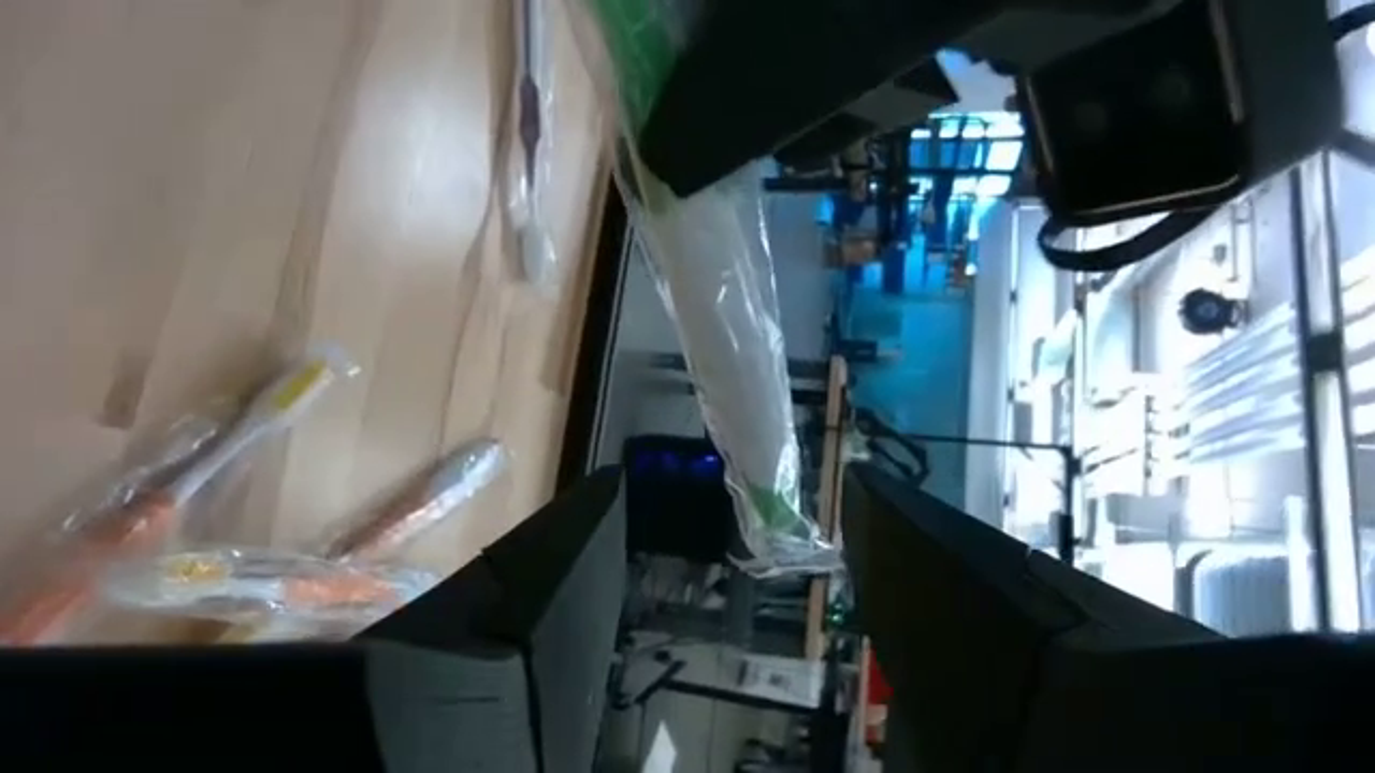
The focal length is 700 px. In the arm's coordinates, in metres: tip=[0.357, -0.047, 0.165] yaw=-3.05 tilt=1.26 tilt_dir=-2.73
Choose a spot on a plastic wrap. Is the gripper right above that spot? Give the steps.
Plastic wrap: at (703, 235)
Going straight down, the gripper lands at: (15, 442)
Error right in the picture ≈ 0.001 m
Error up in the picture ≈ 0.041 m
Picture right, in the arm's axes = (cos(yaw), sin(yaw)) = (cos(-3.05), sin(-3.05)) = (-0.996, -0.091)
Picture up, in the arm's axes = (-sin(yaw), cos(yaw)) = (0.091, -0.996)
Move = error right * picture right + error up * picture up = 0.001 * (-0.996, -0.091) + 0.041 * (0.091, -0.996) = (0.003, -0.041) m
Target = tip + move = (0.357, -0.047) + (0.003, -0.041) = (0.360, -0.088) m
Length of the move = sqrt(0.003^2 + (-0.041)^2) = 0.041 m
Lined up (within 0.02 m)? 0.041 >= 0.02, so no
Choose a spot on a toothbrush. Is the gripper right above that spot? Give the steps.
Toothbrush: at (136, 527)
Going straight down, the gripper lands at: (15, 442)
Error right in the picture ≈ 0.025 m
Error up in the picture ≈ -0.026 m
Picture right, in the arm's axes = (cos(yaw), sin(yaw)) = (cos(-3.05), sin(-3.05)) = (-0.996, -0.091)
Picture up, in the arm's axes = (-sin(yaw), cos(yaw)) = (0.091, -0.996)
Move = error right * picture right + error up * picture up = 0.025 * (-0.996, -0.091) + (-0.026) * (0.091, -0.996) = (-0.027, 0.024) m
Target = tip + move = (0.357, -0.047) + (-0.027, 0.024) = (0.330, -0.023) m
Length of the move = sqrt((-0.027)^2 + 0.024^2) = 0.036 m
Lined up (within 0.02 m)? 0.036 >= 0.02, so no
